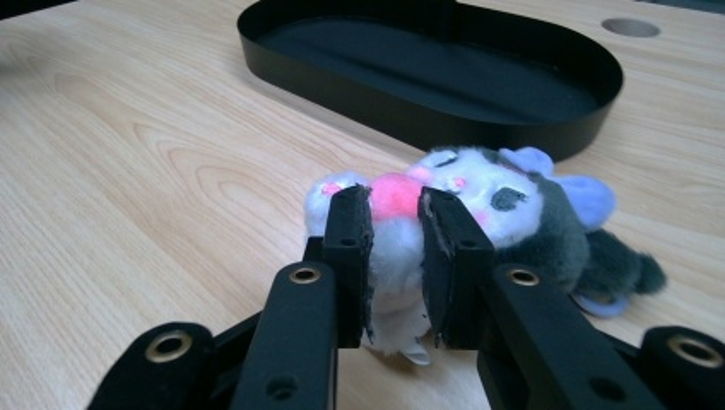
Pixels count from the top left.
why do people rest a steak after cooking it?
resting helps the meat hold on to its juices when it's cut.

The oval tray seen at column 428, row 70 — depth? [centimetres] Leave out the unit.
29.2

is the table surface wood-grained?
yes, it has a light wood grain pattern.

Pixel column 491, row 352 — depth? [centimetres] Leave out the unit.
7.2

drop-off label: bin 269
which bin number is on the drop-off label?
the label says bin 269.

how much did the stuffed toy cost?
can't tell from a photo

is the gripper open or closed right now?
partly open, with a gap between the jaws

